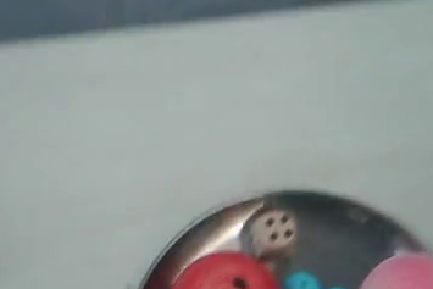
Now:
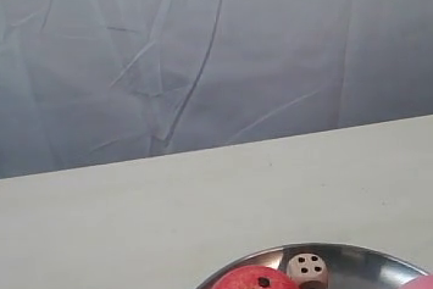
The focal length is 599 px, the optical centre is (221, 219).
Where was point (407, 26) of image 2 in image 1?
out of view
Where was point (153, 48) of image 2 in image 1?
out of view
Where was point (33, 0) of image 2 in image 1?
out of view
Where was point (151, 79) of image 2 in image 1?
out of view
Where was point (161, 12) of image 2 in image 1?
out of view
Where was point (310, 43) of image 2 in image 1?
out of view
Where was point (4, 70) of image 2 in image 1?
out of view
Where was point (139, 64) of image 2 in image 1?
out of view
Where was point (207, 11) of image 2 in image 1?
out of view
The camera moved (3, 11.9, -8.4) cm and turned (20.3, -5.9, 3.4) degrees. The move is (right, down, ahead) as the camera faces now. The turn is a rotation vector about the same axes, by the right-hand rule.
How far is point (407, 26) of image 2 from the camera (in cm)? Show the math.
Same point in image 1: out of view, so can't triangulate
Depth ~ 82.4 cm
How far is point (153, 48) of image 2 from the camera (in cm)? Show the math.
Same point in image 1: out of view, so can't triangulate
Depth ~ 76.9 cm
